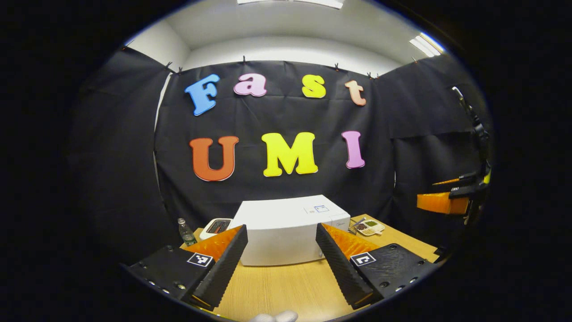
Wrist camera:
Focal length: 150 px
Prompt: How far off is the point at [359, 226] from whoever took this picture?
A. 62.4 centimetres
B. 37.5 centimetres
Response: A

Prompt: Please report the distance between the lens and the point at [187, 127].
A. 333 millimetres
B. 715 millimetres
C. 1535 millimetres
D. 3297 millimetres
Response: B

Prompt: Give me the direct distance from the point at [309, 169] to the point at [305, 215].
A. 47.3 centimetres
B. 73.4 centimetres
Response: A

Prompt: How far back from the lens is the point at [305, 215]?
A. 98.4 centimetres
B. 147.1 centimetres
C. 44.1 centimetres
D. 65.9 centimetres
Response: C

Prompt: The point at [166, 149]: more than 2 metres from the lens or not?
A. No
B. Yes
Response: A

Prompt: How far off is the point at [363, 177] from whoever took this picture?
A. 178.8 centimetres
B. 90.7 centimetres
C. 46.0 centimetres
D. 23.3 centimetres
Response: B

